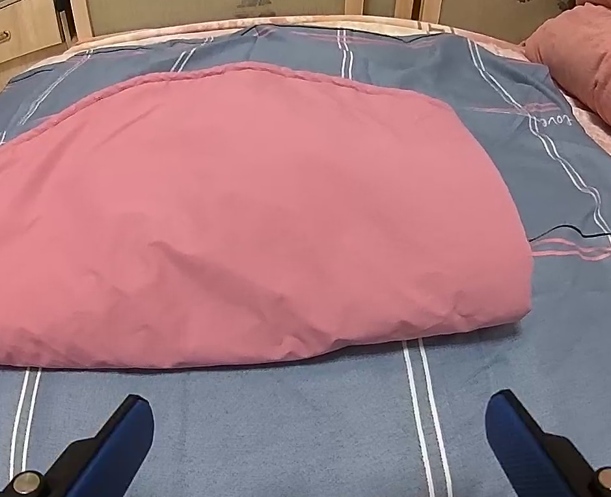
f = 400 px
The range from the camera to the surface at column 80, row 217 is 321 millimetres.
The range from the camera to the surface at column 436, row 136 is 343 millimetres.
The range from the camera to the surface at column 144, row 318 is 260 millimetres.
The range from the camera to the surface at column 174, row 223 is 300 millimetres.
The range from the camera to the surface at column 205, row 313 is 265 millimetres.
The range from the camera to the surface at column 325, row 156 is 311 millimetres.
